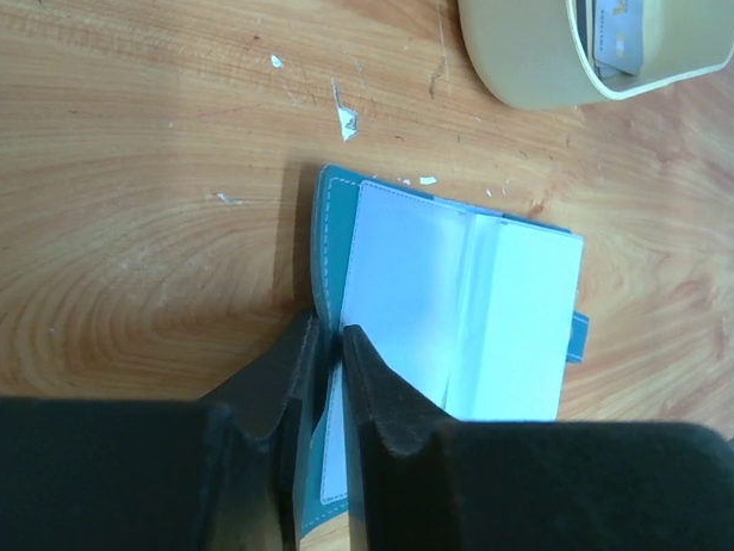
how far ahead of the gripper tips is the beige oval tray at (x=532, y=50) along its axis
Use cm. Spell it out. Eight centimetres
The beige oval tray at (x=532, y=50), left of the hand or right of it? Right
